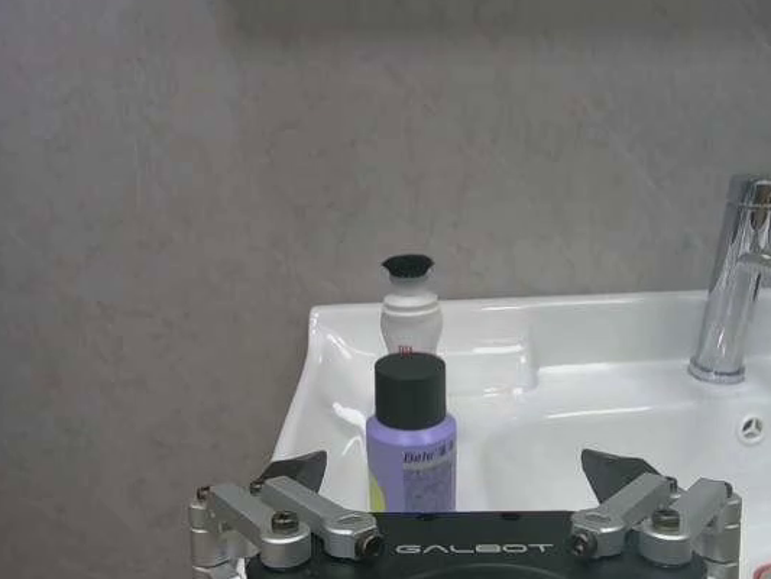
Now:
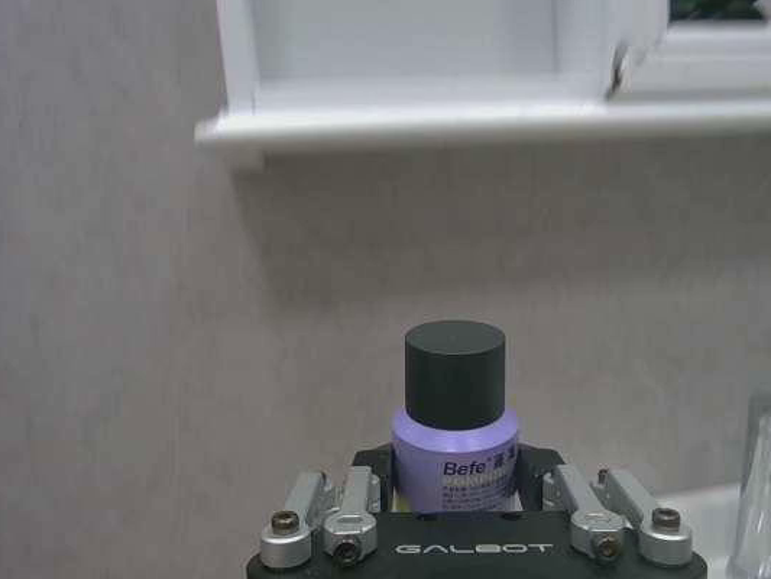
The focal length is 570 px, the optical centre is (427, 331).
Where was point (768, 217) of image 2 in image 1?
out of view
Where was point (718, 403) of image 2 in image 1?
[703, 198]
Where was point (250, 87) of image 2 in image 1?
out of view
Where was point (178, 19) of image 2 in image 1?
out of view
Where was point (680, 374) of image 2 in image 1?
[664, 160]
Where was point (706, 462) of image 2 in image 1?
[684, 262]
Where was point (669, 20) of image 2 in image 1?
out of view
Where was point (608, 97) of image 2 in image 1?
out of view
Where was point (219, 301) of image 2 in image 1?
[178, 29]
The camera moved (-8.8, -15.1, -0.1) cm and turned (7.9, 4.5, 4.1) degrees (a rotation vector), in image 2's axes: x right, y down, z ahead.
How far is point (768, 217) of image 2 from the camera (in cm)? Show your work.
In image 1: out of view, so can't triangulate
Depth ≈ 59.3 cm
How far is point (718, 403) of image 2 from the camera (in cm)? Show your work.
In image 1: (703, 198)
Lens distortion: small
With the camera's turn undone = (703, 198) rotated by (-7.9, -4.5, -4.1) degrees = (637, 265)
Disparity in y = 265 − 403 = -138 px
Pixels from centre = 265 − 331 = -66 px
Depth = (focal length × move down − pixels from centre × move ahead) ÷ disparity = (570 × (-15.1) − (-66) × (-0.1)) ÷ (-138) = (-8607 − 6.6) ÷ (-138) = -8613.6 ÷ (-138) = 62.4 cm
